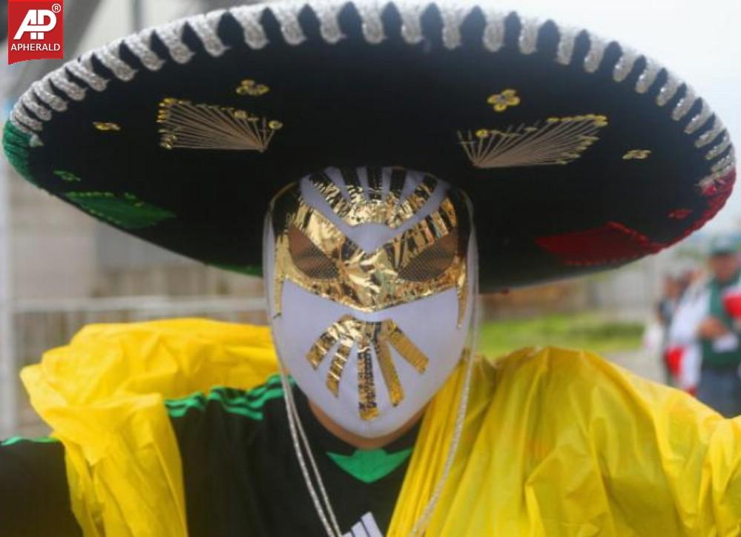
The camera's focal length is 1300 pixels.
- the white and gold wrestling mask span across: 6.6 inches
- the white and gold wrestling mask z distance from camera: 40.8 inches
